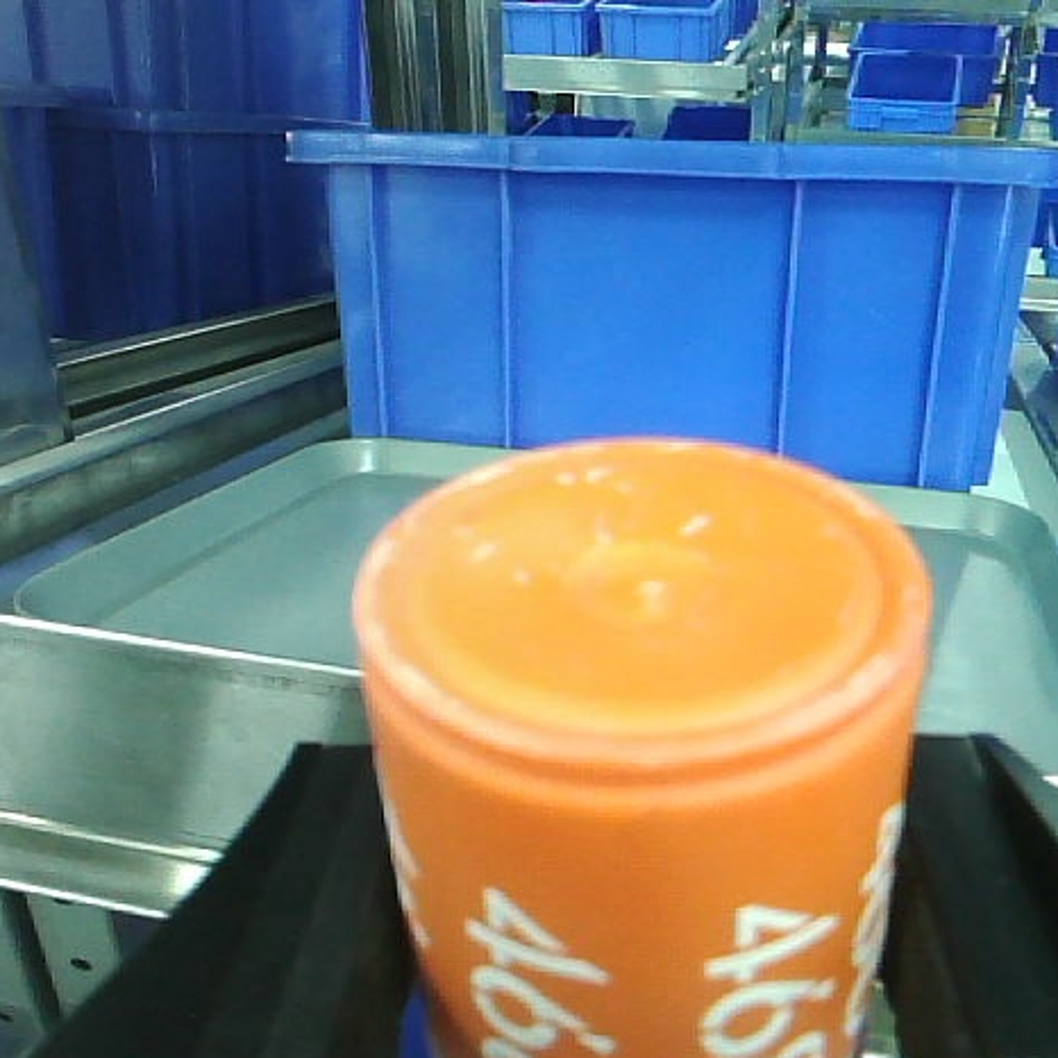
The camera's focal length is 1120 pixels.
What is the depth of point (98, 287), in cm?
91.1
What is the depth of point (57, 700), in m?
0.343
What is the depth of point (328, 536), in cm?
49.6
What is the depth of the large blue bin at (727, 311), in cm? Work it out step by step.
Actual size ≈ 32.5 cm
Endpoints: (342, 302), (1014, 319)
Apparent size = √((1014 - 342)² + (319 - 302)²) = 672 px
Depth = focal length · actual size / apparent size = 1120 · 32.5 / 672 = 54.2 cm
